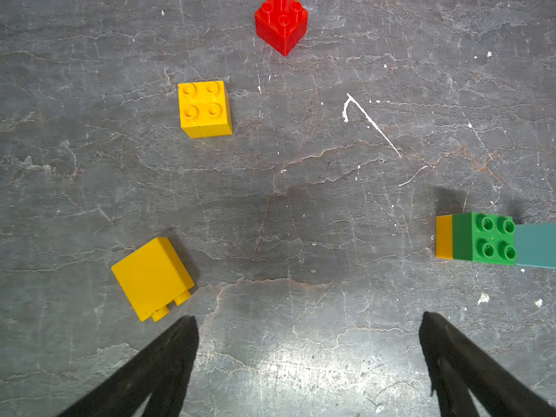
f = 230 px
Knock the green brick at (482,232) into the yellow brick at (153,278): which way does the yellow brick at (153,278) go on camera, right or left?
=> Left.
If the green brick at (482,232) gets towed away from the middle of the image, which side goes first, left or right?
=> Right.
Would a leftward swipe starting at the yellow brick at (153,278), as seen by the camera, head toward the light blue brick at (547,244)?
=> No.
